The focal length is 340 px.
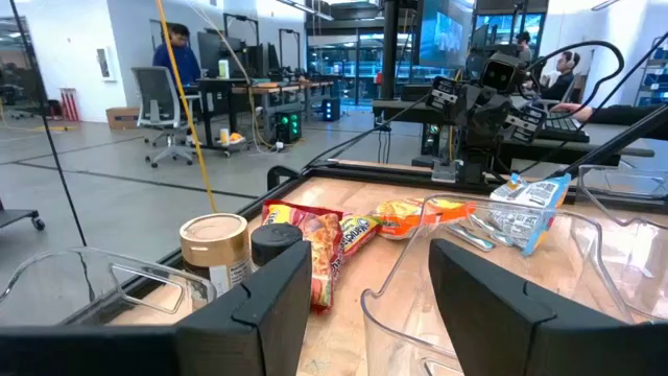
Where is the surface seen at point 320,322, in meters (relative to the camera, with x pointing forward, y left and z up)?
(0.346, 0.016, -0.134)

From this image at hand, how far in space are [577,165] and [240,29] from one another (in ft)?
17.927

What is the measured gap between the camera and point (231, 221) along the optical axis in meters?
0.313

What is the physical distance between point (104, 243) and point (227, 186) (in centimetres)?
125.9

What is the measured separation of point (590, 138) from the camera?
88.5cm

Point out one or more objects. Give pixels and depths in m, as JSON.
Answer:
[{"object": "blue-and-white food packet", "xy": [527, 213], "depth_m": 0.488}]

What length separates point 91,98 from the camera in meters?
5.411

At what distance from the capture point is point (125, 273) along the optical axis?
0.413 m

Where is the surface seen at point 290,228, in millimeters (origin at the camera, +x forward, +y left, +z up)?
(287, 39, -31)

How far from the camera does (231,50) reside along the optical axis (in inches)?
168.16

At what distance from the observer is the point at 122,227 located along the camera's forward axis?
8.035 feet

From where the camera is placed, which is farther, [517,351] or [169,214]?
[169,214]

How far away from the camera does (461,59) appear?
1.493 metres

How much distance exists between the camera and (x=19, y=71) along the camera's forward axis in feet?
14.561

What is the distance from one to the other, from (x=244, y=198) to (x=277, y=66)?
290.9cm

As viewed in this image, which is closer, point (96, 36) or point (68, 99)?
point (96, 36)

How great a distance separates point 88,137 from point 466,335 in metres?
6.406

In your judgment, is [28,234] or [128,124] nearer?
[28,234]
